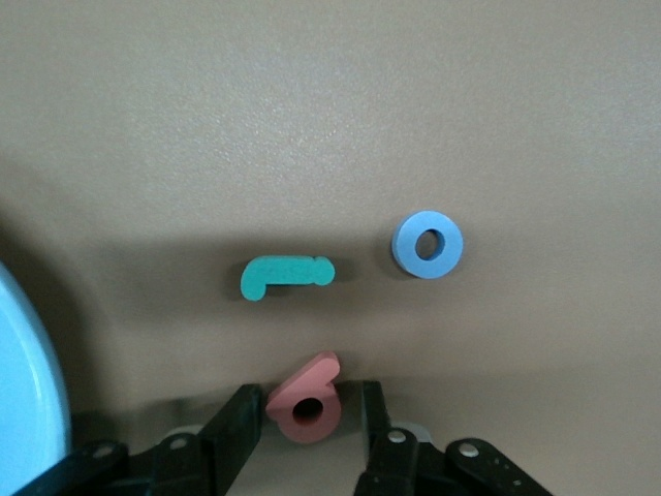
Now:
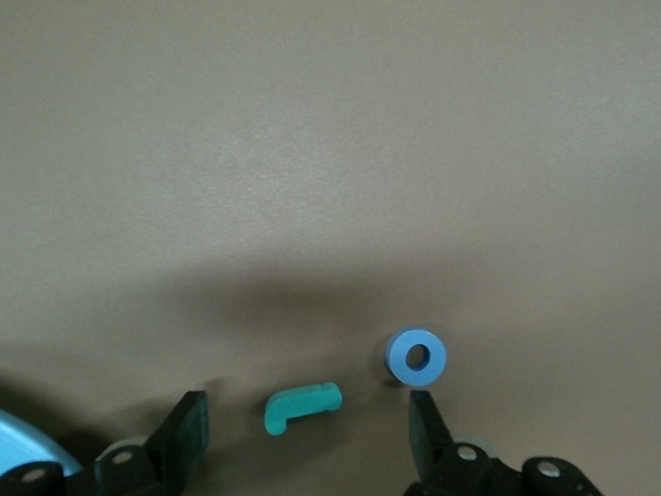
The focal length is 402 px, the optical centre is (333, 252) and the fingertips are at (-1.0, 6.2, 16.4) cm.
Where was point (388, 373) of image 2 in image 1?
[392, 260]
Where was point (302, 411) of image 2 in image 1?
[285, 280]
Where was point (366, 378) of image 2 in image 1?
[366, 261]
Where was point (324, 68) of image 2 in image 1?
out of view
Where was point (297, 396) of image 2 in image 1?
[282, 263]
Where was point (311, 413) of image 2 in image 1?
[296, 283]
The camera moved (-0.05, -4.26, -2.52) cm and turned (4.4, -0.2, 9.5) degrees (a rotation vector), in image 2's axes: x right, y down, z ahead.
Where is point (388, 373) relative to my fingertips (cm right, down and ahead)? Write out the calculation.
Match in image 1: (392, 260)
Lens distortion: small
With the camera's turn undone = (392, 260) rotated by (-4.4, 0.2, -9.5) degrees = (397, 281)
Disparity in y = 281 - 373 = -92 px
Pixels from centre = 281 - 252 = 29 px
Depth = (focal length * move down - pixels from centre * move ahead) / disparity = (402 * (-4.26) - 29 * (-2.52)) / (-92) = (-1712.52 - (-73.08)) / (-92) = -1639.44 / (-92) = 17.8 cm
Right of the camera = (x - centre x) * depth / focal length = (388 - 333) * 17.8 / 402 = 2.4 cm
Down from the camera = (y - centre y) * depth / focal length = (373 - 252) * 17.8 / 402 = 5.4 cm
Offset = (right, down, depth) - fingertips = (2.4, 5.4, 17.8) - (-1.0, 6.2, 16.4) = (3.4, -0.8, 1.4) cm
Between the fingers? maybe
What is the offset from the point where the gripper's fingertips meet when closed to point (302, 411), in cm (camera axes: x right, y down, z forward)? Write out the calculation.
Match in image 1: (285, 280)
Lens distortion: small
With the camera's turn undone = (285, 280) rotated by (-4.4, 0.2, -9.5) degrees = (294, 319)
Disparity in y = 319 - 411 = -92 px
Pixels from centre = 319 - 252 = 67 px
Depth = (focal length * move down - pixels from centre * move ahead) / disparity = (402 * (-4.26) - 67 * (-2.52)) / (-92) = (-1712.52 - (-168.84)) / (-92) = -1543.68 / (-92) = 16.8 cm
Right of the camera = (x - centre x) * depth / focal length = (302 - 333) * 16.8 / 402 = -1.3 cm
Down from the camera = (y - centre y) * depth / focal length = (411 - 252) * 16.8 / 402 = 6.6 cm
Offset = (right, down, depth) - fingertips = (-1.3, 6.6, 16.8) - (-1.0, 6.2, 16.4) = (-0.3, 0.4, 0.4) cm
Between the fingers? yes
